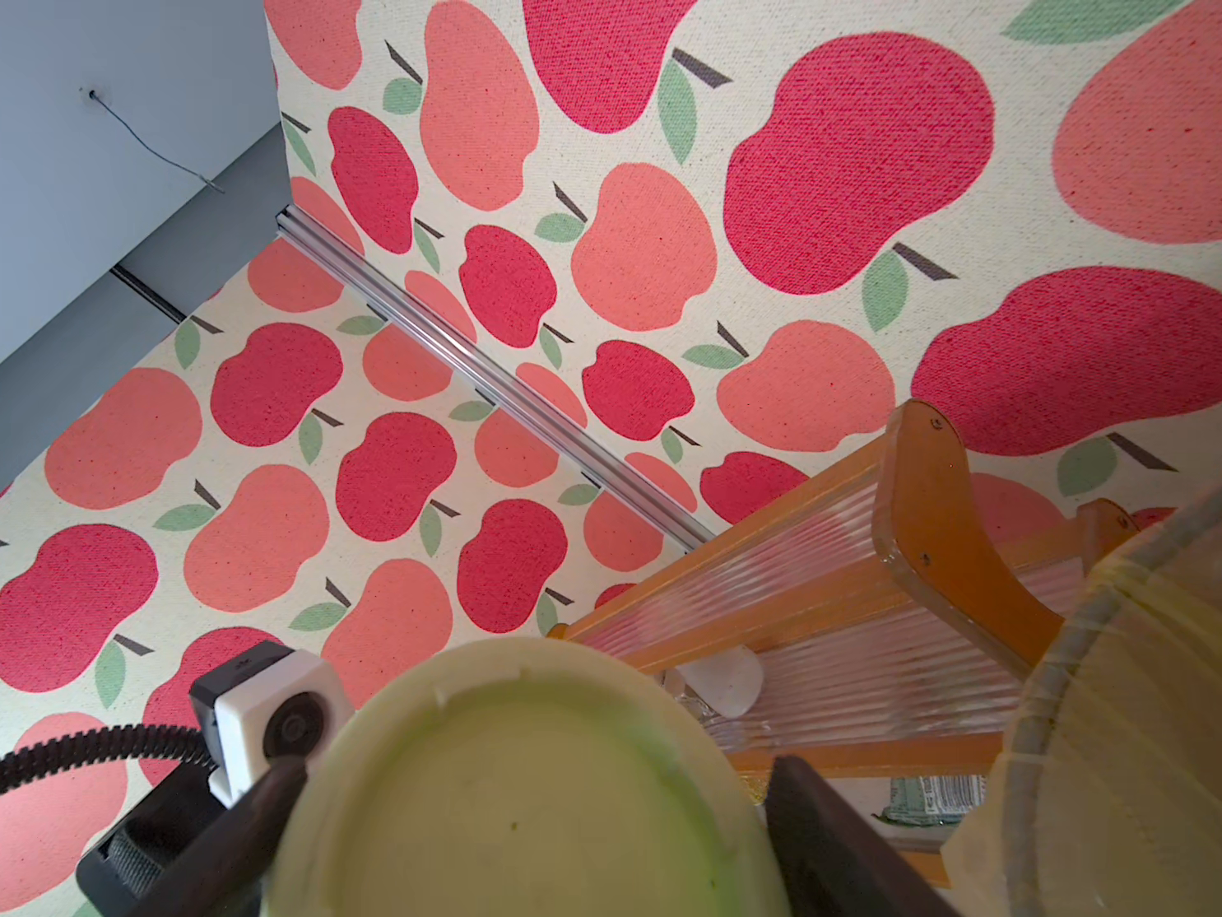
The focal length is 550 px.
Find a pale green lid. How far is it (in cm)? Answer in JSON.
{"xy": [525, 831], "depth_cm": 8.7}
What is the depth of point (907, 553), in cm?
23.7
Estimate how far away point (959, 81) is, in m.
0.314
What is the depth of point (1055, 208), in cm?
32.8
